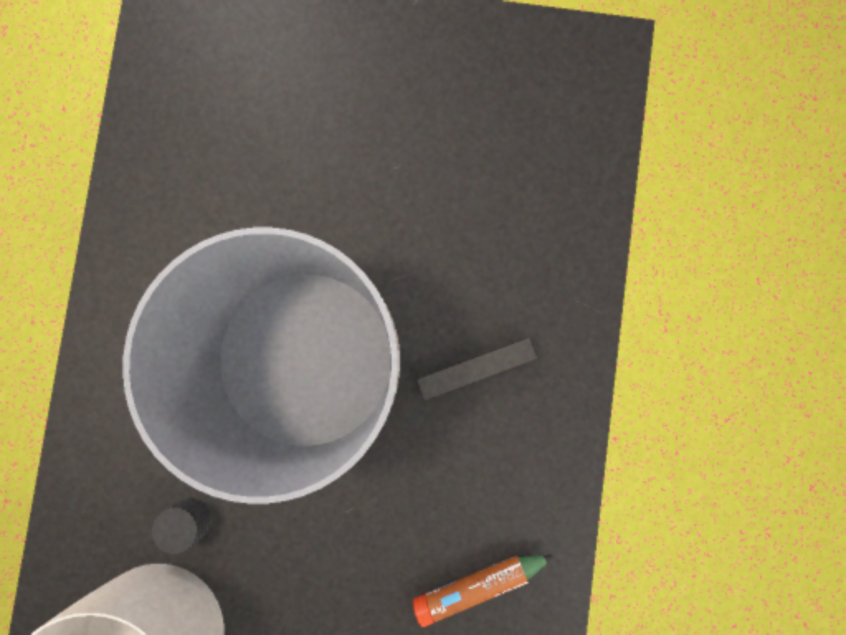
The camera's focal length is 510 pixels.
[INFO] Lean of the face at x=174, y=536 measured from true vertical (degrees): 90
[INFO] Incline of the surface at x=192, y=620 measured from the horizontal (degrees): 87
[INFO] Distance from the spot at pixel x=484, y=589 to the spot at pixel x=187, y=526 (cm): 20.0
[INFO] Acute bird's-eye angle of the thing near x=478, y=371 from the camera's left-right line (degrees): 20
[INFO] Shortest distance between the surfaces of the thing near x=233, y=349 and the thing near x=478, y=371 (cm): 1.5
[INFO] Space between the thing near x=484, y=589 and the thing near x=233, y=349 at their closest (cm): 11.4
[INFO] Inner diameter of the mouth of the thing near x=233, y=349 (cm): 13.4
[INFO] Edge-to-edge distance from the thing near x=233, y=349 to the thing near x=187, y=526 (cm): 5.6
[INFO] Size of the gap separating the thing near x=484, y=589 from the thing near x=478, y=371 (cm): 12.0
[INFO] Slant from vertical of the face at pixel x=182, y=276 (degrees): 1
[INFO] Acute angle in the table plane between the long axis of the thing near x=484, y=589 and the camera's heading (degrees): 70
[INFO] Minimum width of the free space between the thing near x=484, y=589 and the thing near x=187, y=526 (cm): 14.9
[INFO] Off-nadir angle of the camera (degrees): 4
